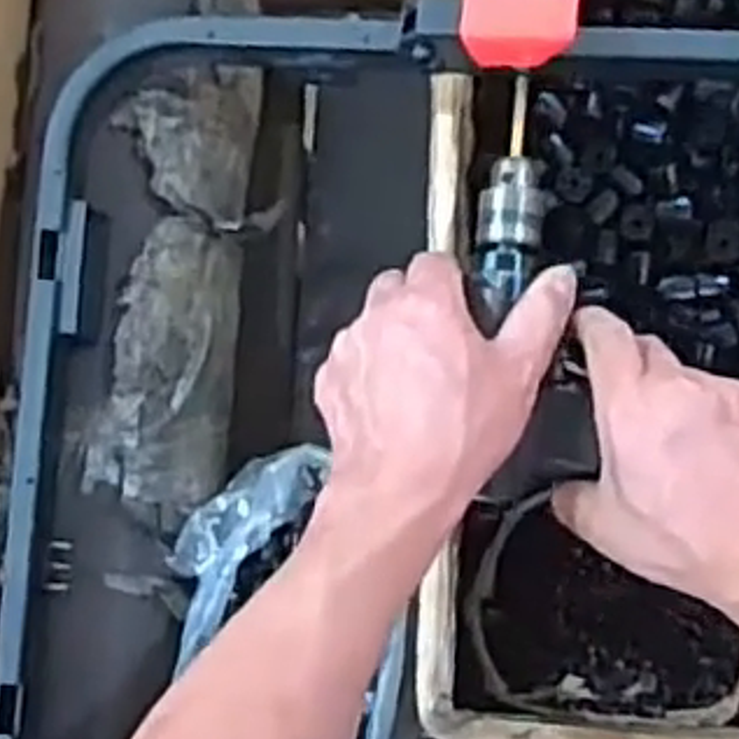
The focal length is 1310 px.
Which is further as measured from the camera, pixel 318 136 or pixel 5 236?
pixel 318 136

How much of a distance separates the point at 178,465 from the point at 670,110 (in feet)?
1.179

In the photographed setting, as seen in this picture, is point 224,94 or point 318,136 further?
point 318,136

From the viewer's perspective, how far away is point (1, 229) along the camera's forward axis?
76.7cm

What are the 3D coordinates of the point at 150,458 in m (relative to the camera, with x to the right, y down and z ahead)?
(-0.119, 0.049, 0.709)

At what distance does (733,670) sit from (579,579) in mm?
106

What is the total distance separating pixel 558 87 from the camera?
2.665 ft

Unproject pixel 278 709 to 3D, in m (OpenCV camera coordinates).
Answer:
(-0.036, 0.134, 0.506)

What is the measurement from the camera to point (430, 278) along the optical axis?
63.3 cm

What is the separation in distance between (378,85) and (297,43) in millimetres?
250

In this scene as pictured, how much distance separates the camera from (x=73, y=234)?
0.696 m

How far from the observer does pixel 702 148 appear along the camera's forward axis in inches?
31.75

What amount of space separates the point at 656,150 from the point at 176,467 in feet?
1.142

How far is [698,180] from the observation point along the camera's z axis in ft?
2.656

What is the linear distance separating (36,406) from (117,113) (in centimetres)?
16.5

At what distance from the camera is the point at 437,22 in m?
0.658

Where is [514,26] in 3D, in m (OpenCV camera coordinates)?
(0.068, -0.160, 0.650)

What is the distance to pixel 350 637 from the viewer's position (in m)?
0.534

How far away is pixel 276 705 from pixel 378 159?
1.737 feet

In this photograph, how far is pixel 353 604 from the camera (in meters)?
0.536
